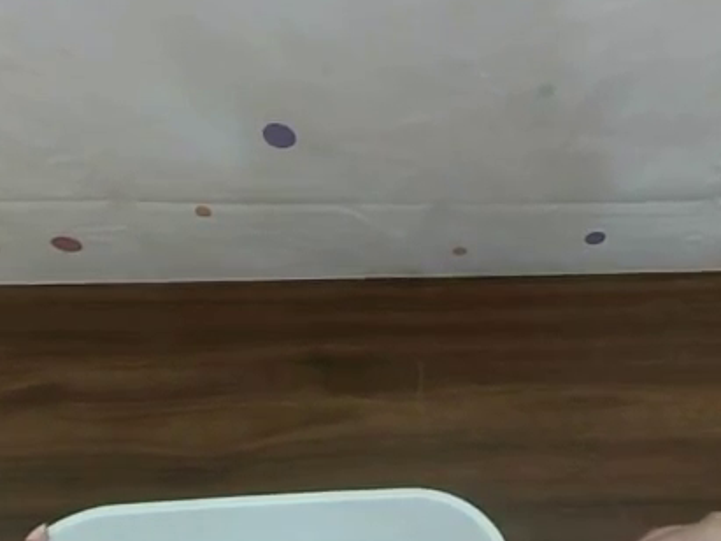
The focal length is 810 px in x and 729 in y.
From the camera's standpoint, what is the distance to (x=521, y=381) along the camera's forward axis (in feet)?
1.831

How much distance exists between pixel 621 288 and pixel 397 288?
0.577 ft

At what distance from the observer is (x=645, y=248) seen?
22.99 inches

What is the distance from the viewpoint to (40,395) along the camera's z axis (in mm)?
591

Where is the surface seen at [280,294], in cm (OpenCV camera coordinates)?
(-6.0, 1.9, 65.0)

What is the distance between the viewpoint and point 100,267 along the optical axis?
0.635 m

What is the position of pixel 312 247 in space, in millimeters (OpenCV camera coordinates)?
(-33, -20, 602)

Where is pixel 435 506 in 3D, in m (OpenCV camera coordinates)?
(0.039, 0.128, 0.418)

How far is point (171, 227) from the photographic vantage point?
0.584 metres

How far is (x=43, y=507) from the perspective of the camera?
533 millimetres

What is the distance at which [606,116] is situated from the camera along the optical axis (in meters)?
0.465

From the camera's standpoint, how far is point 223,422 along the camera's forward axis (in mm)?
559

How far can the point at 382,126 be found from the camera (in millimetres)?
484
